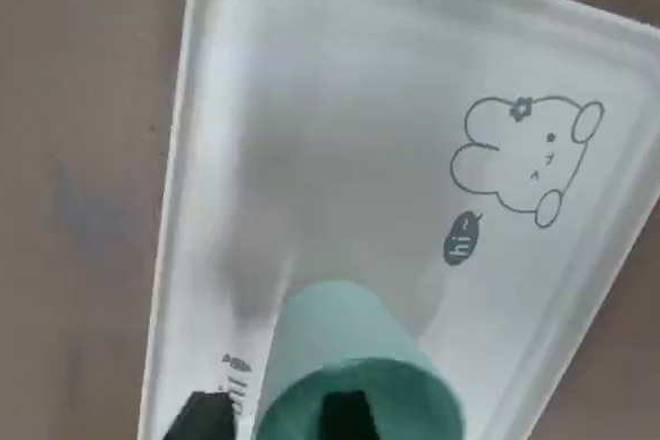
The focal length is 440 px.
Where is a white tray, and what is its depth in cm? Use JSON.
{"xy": [343, 124], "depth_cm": 19.0}
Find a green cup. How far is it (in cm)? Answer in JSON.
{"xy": [416, 420], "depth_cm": 18.5}
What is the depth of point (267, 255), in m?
0.21
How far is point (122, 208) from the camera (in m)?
0.20
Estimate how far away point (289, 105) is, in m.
0.18
